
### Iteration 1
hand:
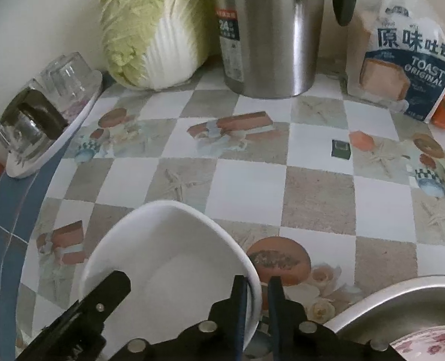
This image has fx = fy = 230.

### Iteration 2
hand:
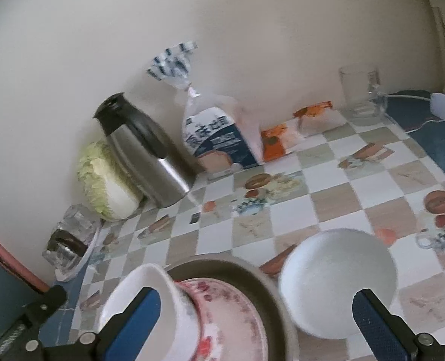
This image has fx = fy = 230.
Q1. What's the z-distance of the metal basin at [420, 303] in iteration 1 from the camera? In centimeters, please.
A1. 8.2 centimeters

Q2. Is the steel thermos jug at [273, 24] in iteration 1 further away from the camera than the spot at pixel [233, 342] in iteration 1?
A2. Yes

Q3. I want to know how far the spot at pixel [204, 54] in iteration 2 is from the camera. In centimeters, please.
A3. 43.8 centimeters

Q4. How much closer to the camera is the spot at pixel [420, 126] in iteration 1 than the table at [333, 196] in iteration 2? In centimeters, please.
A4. 9.1 centimeters

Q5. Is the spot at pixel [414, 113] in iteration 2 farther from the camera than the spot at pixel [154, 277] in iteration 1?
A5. Yes

